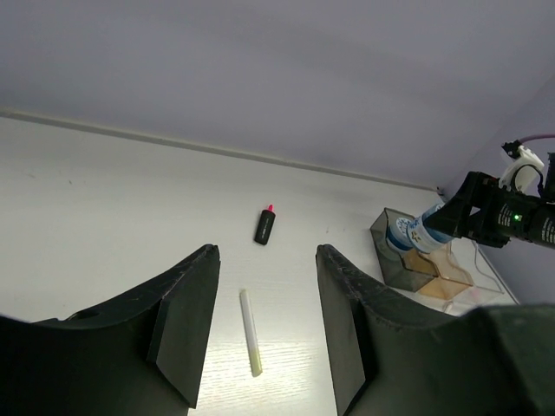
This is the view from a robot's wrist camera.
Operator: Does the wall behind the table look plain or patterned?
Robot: Plain, with no pattern
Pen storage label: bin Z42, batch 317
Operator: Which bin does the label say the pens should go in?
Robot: The label says the pens should go in bin Z42.
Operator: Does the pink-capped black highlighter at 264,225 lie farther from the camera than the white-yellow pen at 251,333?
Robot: yes
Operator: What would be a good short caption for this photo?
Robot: A robot's black gripper fingers reach over a white table with two pens, while another arm works at a box.
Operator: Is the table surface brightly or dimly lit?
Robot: Brightly
